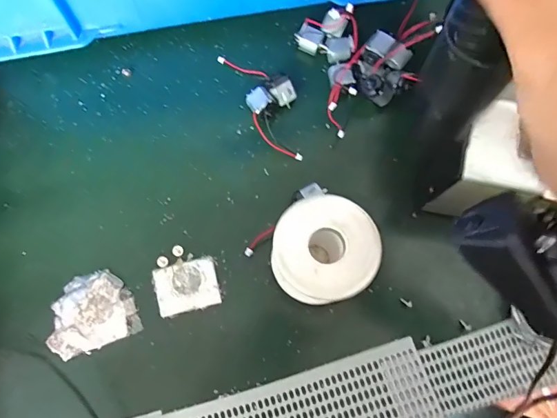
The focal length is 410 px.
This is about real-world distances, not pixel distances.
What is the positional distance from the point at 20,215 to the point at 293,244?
0.225 meters

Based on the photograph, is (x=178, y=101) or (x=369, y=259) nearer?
(x=369, y=259)

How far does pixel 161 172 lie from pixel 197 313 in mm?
117

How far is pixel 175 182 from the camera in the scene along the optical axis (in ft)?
1.066

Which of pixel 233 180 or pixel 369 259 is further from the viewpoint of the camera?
pixel 233 180

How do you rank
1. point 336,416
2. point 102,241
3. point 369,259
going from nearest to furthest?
point 369,259 → point 336,416 → point 102,241

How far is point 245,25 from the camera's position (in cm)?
35.7

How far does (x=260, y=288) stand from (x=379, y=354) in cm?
9.6

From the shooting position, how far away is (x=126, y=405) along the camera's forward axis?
28.0cm

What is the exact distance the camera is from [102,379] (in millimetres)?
284

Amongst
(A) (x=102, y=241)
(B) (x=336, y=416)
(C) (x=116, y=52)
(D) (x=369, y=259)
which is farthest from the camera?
(C) (x=116, y=52)

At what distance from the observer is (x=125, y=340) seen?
0.293 metres

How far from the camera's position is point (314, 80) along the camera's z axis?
349mm

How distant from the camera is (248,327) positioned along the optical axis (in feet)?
0.987

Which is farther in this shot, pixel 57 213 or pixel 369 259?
pixel 57 213

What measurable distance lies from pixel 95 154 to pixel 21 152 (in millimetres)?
64

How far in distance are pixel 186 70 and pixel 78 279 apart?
194 mm

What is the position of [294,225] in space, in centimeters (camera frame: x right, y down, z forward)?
(1.0, 1.0, 25.2)

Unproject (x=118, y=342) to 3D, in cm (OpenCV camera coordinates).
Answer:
(-11.8, 9.8, 29.2)

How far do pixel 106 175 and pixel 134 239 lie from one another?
0.193 ft

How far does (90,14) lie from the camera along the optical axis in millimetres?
314

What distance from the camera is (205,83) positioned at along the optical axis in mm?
348

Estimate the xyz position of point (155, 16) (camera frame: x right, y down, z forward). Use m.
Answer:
(-0.101, -0.157, 0.325)
